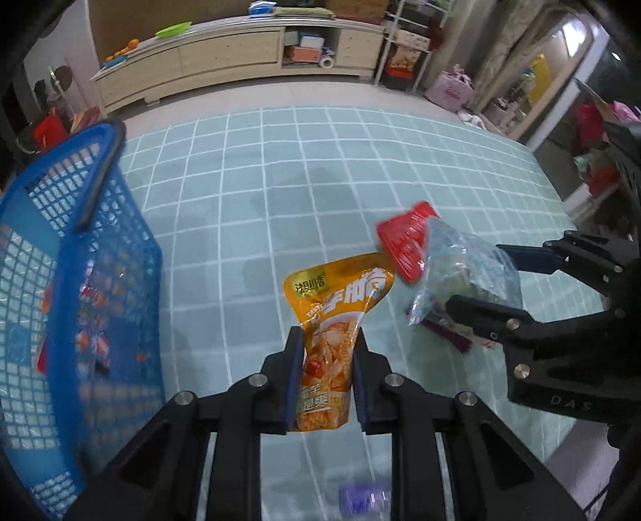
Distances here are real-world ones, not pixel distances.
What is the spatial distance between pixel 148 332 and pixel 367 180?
0.247 meters

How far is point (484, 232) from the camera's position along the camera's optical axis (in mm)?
251

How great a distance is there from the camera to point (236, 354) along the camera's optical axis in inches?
6.50

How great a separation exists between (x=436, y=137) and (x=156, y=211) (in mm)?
392

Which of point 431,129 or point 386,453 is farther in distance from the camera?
point 431,129

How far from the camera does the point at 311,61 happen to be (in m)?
1.042

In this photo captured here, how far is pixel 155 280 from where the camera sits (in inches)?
6.40

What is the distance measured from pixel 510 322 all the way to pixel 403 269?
0.124m

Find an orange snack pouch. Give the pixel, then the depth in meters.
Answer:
[335, 325], 0.109 meters

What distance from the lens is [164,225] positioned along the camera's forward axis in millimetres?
195

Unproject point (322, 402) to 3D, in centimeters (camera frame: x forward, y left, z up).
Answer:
(9.0, 0.1, -5.5)

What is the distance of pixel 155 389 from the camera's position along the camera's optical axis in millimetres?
125

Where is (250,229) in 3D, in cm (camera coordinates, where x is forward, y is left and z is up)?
(20.6, 6.5, 3.5)

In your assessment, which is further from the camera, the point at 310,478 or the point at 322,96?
the point at 322,96

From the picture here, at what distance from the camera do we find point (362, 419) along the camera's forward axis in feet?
0.219

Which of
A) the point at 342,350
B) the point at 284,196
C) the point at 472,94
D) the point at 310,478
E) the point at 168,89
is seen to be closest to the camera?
the point at 342,350

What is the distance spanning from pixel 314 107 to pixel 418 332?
0.315m

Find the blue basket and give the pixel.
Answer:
(76, 289)

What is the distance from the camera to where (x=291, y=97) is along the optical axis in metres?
1.038
